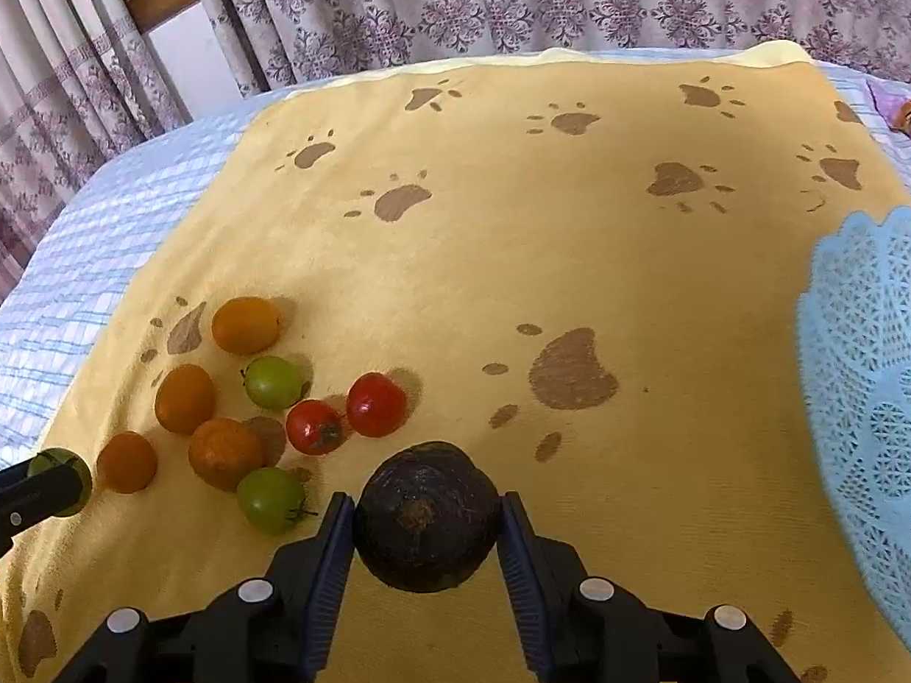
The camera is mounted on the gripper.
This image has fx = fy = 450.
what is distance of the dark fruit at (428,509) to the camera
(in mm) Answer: It's 108 mm away.
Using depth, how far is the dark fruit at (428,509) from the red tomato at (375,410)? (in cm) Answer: roughly 9.3 cm
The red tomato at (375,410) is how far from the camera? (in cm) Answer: Depth: 19.6 cm.
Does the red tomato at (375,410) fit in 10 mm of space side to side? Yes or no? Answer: no
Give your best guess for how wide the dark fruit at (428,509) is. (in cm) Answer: 3.9 cm
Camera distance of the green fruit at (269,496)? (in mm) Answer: Somewhere near 184 mm.
